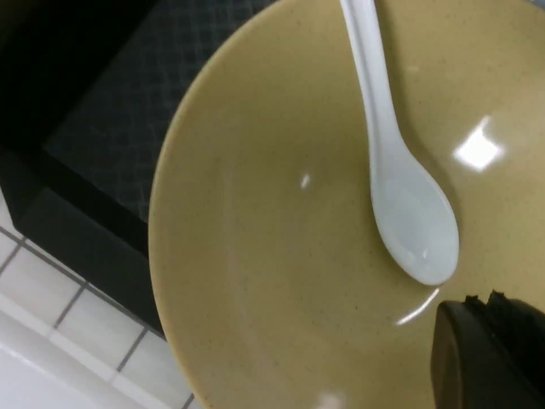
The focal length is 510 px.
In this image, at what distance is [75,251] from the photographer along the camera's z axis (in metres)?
0.260

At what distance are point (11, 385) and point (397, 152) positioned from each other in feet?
0.757

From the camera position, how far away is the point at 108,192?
28.0cm

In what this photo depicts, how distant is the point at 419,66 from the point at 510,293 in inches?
4.92

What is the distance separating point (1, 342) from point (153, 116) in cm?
14.2

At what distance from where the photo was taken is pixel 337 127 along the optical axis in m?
0.264

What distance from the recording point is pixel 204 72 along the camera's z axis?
0.205 m

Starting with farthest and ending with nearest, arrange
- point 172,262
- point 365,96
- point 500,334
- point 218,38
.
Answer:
point 218,38 > point 365,96 > point 172,262 > point 500,334

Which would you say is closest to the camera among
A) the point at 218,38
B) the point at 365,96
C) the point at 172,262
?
the point at 172,262

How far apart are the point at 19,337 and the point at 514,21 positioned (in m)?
0.289

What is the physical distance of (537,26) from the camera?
9.27 inches

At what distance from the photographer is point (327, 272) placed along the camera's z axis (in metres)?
0.274

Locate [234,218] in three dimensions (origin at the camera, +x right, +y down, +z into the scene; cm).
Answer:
(-1.8, 0.7, 23.9)

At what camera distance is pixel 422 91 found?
0.261 m

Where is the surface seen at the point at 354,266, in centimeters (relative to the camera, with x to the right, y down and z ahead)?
(4.5, 3.4, 28.0)

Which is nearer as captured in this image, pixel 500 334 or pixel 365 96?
pixel 500 334

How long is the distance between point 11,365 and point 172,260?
12.7 cm

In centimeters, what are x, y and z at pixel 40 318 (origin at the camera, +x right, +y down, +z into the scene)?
(-12.0, 6.0, 27.1)

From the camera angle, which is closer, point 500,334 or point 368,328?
point 500,334

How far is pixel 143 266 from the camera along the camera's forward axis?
254 mm

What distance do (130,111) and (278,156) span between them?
0.093 meters

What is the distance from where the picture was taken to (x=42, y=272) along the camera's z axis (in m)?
0.274

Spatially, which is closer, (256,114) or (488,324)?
(488,324)
